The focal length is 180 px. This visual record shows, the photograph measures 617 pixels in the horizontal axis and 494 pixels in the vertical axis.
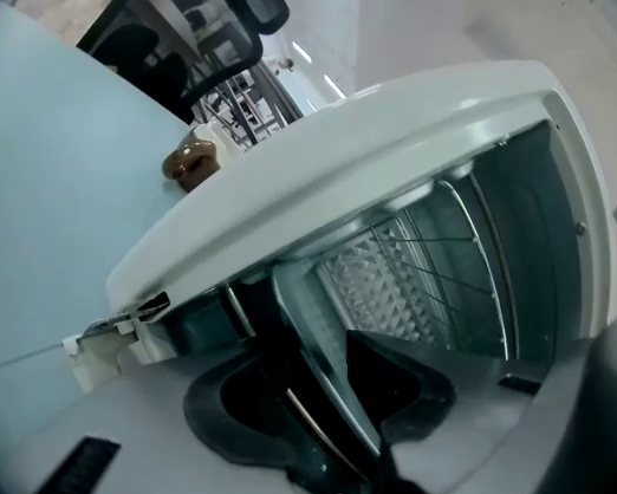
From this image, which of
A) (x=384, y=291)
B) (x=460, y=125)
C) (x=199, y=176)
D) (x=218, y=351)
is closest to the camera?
(x=460, y=125)

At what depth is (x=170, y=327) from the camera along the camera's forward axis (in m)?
0.075

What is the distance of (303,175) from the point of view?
0.045 metres

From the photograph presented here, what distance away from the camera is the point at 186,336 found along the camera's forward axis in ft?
0.268

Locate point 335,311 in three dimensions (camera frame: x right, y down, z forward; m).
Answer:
(0.045, 0.110, 0.292)

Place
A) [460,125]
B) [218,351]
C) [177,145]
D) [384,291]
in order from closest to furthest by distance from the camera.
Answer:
[460,125]
[218,351]
[177,145]
[384,291]

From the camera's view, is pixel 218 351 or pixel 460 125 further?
pixel 218 351

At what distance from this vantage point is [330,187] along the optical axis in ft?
0.150

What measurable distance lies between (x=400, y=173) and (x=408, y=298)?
292 millimetres

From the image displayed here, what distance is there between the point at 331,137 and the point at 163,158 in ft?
0.747

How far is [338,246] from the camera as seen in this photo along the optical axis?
0.284 m

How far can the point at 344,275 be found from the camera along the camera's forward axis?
291 millimetres

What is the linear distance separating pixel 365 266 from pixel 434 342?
0.203m

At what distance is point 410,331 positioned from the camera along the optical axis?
10.81 inches

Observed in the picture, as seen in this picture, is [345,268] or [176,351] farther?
[345,268]

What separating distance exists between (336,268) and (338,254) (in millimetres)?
24

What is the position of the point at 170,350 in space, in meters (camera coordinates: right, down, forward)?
(-0.068, 0.051, 0.069)

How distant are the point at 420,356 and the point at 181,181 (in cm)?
24.3

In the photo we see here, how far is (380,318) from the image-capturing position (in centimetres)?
28.3

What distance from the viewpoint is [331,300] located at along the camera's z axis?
293mm

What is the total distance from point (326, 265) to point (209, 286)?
0.789 ft

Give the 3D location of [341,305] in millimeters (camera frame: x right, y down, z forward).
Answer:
(55, 100, 292)

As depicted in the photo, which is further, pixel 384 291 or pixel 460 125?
pixel 384 291
